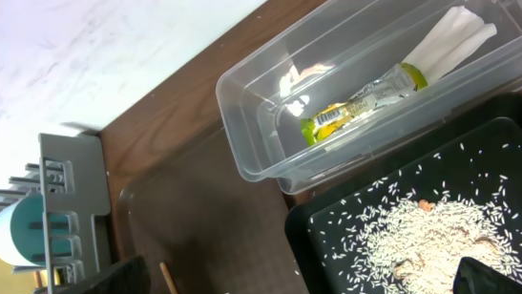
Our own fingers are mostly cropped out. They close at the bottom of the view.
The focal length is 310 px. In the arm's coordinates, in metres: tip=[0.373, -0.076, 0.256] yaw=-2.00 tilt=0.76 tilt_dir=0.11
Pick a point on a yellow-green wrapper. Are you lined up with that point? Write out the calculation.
Yellow-green wrapper: at (363, 99)
Going straight down, the gripper lands at: (407, 249)
Gap right in the picture ≈ -0.027 m
Gap up in the picture ≈ 0.151 m
Picture right, in the arm's axes = (cos(yaw), sin(yaw)) = (cos(-2.00), sin(-2.00)) = (-0.416, -0.909)
Picture up, in the arm's axes = (-sin(yaw), cos(yaw)) = (0.909, -0.416)
Move = gap right × picture right + gap up × picture up = -0.027 × (-0.416, -0.909) + 0.151 × (0.909, -0.416) = (0.148, -0.038) m
Goal = tip + move = (0.373, -0.076) + (0.148, -0.038) = (0.521, -0.114) m
Distance to move = √(0.148² + (-0.038)²) = 0.153 m
Lined up (within 0.02 m)? 0.153 ≥ 0.02, so no
